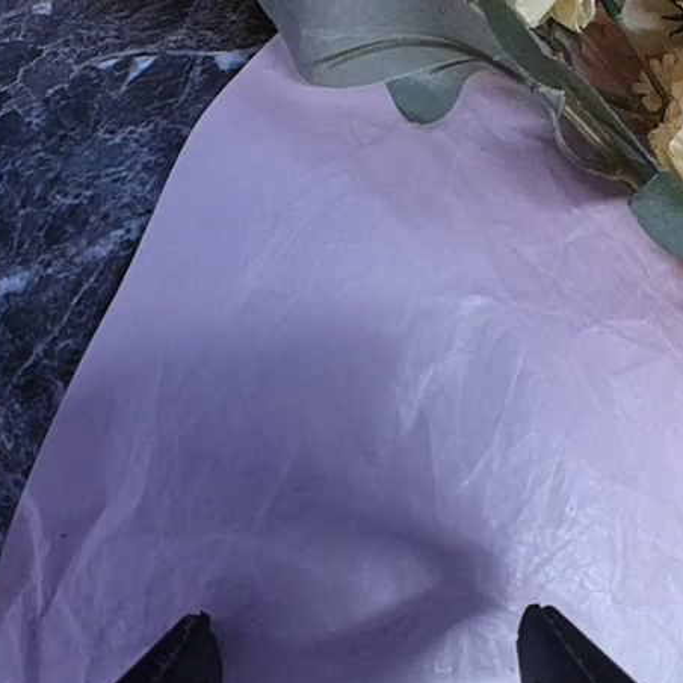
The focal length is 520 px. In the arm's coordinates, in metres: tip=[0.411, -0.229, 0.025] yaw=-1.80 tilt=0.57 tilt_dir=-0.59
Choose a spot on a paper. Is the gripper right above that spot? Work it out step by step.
Paper: pixel (399, 393)
Where the gripper would land: (361, 622)
Error right in the image ≈ 0.009 m
Error up in the image ≈ 0.049 m
Image right, in the arm's axes = (cos(yaw), sin(yaw)) = (cos(-1.80), sin(-1.80)) = (-0.227, -0.974)
Image up, in the arm's axes = (-sin(yaw), cos(yaw)) = (0.974, -0.227)
Move = error right × image right + error up × image up = 0.009 × (-0.227, -0.974) + 0.049 × (0.974, -0.227) = (0.046, -0.020) m
Goal = tip + move = (0.411, -0.229) + (0.046, -0.020) = (0.457, -0.249) m
Distance to move = √(0.046² + (-0.020)²) = 0.050 m
Lined up (within 0.02 m)? 0.050 ≥ 0.02, so no
